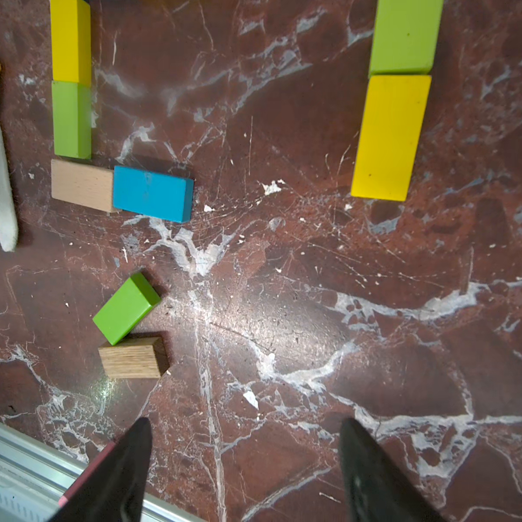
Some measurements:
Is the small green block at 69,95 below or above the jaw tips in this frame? Above
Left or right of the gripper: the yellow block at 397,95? Right
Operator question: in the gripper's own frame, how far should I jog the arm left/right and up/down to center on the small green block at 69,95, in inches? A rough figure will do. Left by 5 inches, up by 4 inches
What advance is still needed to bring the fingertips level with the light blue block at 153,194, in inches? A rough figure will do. 6 inches
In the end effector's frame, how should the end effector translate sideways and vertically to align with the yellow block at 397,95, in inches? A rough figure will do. Right by 3 inches, up by 4 inches
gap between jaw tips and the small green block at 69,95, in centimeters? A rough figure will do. 24 centimeters
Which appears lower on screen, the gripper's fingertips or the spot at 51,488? The spot at 51,488
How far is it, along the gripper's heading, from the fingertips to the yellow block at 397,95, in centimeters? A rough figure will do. 12 centimeters
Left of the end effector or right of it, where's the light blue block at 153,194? Left
